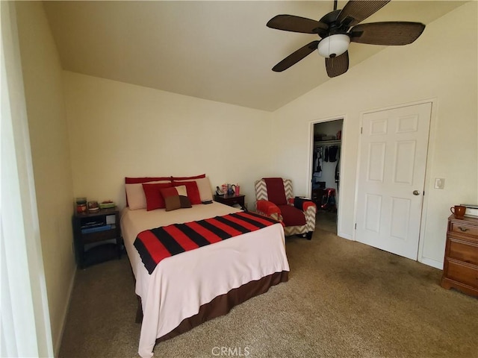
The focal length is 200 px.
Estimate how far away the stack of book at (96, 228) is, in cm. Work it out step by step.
Endpoints: (81, 229), (115, 224)
Real size ≈ 43.1 cm
Apparent size = √((115 - 81)² + (229 - 224)²) = 34 px
Depth = focal length · real size / apparent size = 200 · 43.1 / 34 = 253.5 cm
